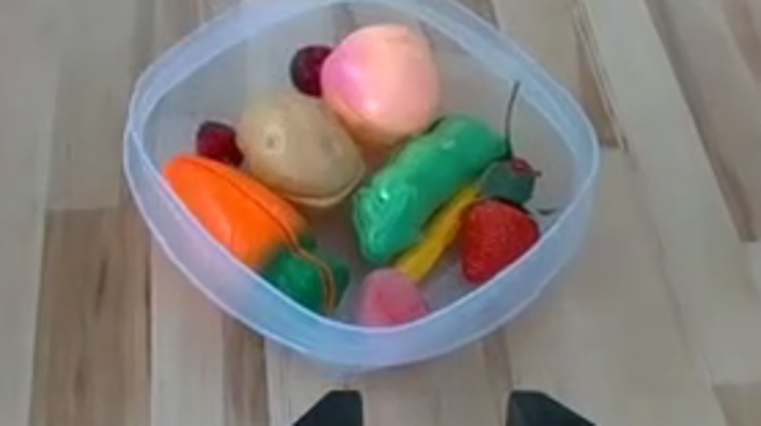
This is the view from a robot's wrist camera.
If some code reports x(the green cucumber) > x(the orange carrot) for this photo, which way across the image, right or left, does its x-axis run? -> right
If my eyes are on the orange carrot and I'm where the camera is, should I glance left or right to spot the green cucumber? -> right
